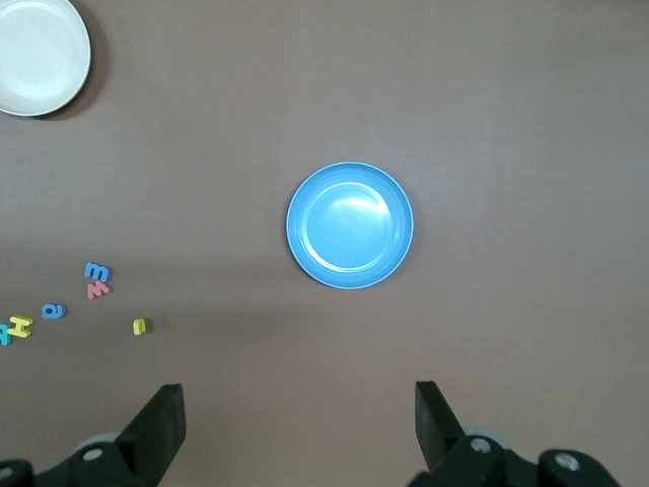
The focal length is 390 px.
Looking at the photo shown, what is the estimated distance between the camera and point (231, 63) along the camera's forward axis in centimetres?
61.1

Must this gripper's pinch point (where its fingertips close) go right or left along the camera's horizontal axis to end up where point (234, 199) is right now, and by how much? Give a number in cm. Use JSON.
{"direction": "left", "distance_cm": 13.6}

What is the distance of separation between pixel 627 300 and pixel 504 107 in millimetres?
379

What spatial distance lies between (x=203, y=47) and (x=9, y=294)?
1.674ft

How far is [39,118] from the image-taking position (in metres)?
0.616

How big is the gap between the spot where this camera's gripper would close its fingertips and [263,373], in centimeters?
51.9

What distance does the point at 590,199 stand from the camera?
24.79 inches

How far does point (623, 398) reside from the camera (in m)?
0.656

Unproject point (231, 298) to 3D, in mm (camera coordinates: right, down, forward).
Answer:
(-155, 88, 640)

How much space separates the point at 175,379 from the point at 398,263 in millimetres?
414

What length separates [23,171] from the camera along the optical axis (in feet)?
2.042

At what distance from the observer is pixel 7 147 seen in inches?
24.39

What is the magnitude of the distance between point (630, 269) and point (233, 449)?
725 millimetres

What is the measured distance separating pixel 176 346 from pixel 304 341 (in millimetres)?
211

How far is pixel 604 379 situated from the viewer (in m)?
0.654

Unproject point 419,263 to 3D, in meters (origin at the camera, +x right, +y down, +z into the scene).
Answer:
(0.150, 0.030, 0.637)

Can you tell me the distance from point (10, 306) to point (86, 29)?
1.514 ft

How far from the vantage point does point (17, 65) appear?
0.606 meters

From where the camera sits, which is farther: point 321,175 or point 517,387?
point 517,387

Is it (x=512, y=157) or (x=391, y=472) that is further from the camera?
(x=391, y=472)

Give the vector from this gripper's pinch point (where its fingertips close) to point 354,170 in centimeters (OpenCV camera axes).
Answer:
(5.4, -17.5, 45.0)

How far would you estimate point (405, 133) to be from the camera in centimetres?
62.1

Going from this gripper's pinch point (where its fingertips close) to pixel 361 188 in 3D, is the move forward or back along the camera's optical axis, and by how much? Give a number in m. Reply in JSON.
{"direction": "forward", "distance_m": 0.457}

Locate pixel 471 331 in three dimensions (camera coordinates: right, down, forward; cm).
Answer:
(23.8, 14.2, 64.6)

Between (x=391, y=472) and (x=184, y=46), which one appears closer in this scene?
(x=184, y=46)
